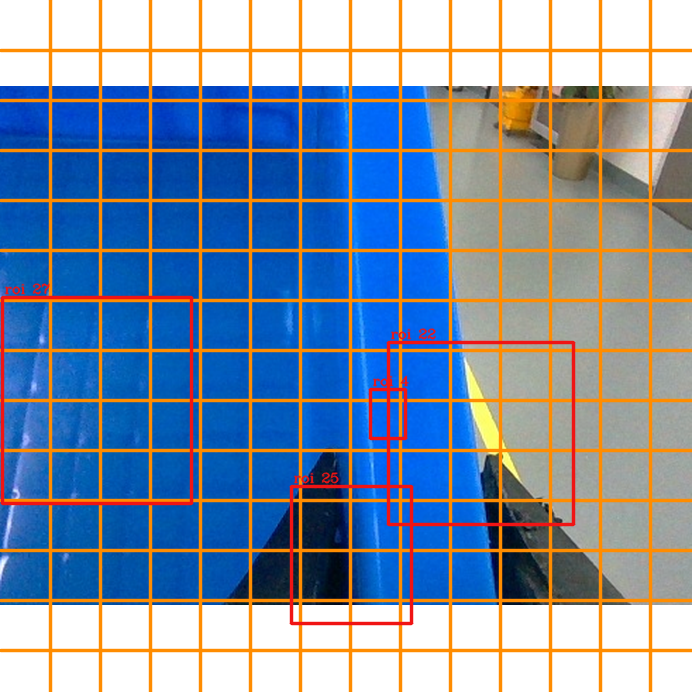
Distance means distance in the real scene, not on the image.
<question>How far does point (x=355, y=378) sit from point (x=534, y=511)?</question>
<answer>0.030 meters</answer>
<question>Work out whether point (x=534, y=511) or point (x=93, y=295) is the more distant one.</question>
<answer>point (x=93, y=295)</answer>
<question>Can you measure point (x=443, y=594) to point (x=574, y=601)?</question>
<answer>0.014 meters</answer>
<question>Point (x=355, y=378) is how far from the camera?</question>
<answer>0.079 meters</answer>
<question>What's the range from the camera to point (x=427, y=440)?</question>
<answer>0.074 meters</answer>
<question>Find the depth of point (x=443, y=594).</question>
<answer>0.066 meters</answer>
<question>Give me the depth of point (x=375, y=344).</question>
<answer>0.078 meters</answer>
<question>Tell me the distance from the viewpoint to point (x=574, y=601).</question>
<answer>0.064 meters</answer>
